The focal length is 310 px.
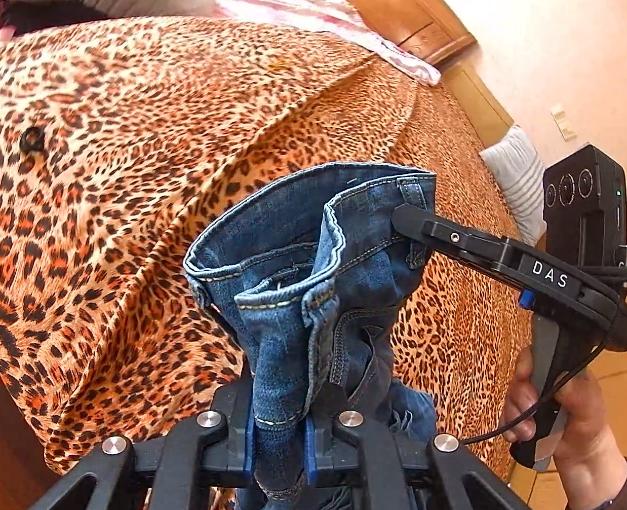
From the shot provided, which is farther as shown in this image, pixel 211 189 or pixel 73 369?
pixel 211 189

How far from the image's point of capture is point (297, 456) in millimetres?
87

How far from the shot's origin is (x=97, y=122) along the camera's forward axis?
0.20 m

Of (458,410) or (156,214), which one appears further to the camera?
(458,410)

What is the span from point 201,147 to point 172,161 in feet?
0.12

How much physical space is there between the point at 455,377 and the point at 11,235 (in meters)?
0.57

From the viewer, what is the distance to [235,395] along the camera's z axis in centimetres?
8.9

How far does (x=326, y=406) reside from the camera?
0.289ft

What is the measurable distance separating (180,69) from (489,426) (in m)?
0.79

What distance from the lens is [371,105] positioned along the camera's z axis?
1.793 ft

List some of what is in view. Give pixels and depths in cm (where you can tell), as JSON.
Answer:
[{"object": "leopard-print bedspread", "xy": [117, 174], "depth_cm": 20.5}, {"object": "jeans", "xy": [294, 300], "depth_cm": 7.5}, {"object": "wooden headboard", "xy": [395, 1]}]

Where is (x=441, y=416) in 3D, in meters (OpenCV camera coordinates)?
(0.194, 0.230, 0.386)

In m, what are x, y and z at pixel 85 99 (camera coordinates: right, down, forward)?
(-0.196, -0.145, 0.198)

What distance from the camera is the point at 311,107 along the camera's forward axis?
40.8 centimetres

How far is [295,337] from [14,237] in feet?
0.69

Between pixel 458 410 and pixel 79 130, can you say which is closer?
pixel 79 130

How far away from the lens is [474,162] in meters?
1.03

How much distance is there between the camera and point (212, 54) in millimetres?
320
